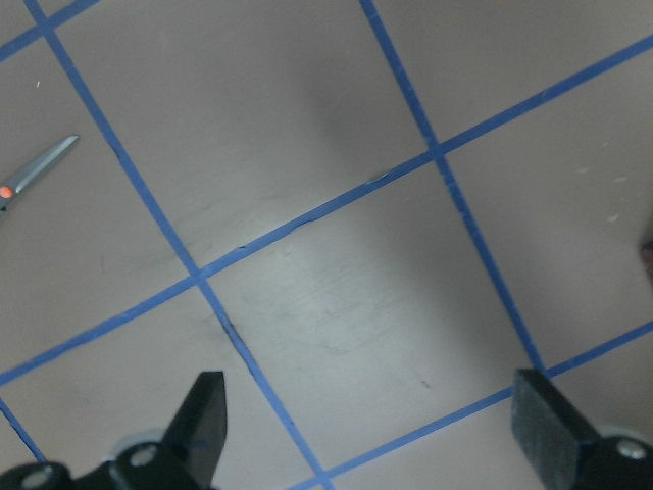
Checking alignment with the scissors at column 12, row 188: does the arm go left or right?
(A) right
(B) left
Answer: (B)
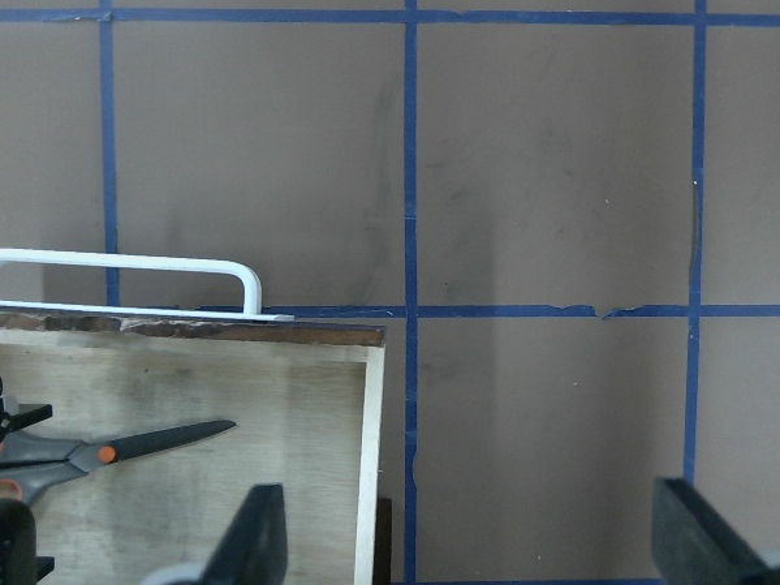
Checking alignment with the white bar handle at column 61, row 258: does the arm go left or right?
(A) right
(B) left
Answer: (B)
